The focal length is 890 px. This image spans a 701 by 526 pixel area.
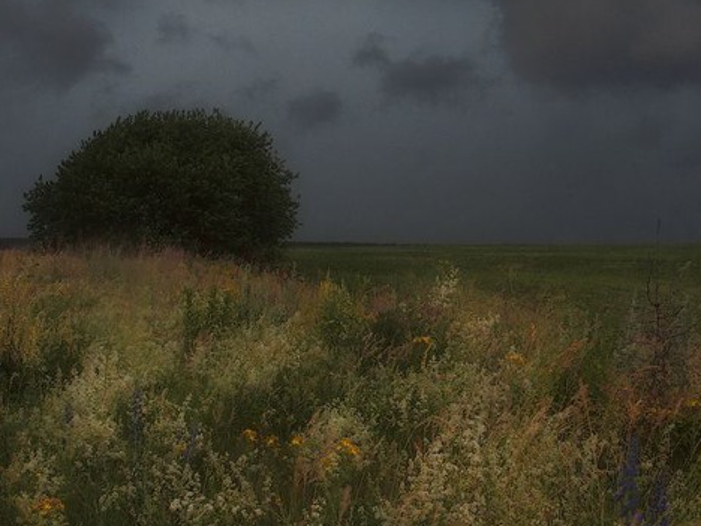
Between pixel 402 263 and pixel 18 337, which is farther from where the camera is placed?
pixel 402 263

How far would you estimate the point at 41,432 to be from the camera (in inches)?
238

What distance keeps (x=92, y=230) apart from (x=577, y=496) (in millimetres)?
25407

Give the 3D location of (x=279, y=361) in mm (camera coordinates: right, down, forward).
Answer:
(-547, 787, 7152)

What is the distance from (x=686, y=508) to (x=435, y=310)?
485 cm

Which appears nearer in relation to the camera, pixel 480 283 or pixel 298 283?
pixel 298 283

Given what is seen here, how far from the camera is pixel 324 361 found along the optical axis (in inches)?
291

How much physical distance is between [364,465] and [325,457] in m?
0.23

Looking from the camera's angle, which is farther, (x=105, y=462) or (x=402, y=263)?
(x=402, y=263)

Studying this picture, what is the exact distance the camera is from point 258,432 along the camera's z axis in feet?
20.5

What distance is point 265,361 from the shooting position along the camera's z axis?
7158mm

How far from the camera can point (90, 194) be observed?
92.9ft

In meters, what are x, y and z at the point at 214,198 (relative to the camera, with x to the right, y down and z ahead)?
(-4.19, -2.02, 28.83)

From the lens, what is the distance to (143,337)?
9.09 metres

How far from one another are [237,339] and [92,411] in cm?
247

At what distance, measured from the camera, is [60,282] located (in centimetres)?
1379

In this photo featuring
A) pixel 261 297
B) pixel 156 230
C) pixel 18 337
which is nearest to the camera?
pixel 18 337

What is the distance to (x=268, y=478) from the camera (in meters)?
4.35

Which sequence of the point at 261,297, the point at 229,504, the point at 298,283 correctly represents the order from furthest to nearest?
the point at 298,283, the point at 261,297, the point at 229,504

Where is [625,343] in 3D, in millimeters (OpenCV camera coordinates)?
(2320, 685, 7261)

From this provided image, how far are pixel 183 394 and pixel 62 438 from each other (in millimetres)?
1253

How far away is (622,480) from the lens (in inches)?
151

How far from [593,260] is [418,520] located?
175 feet
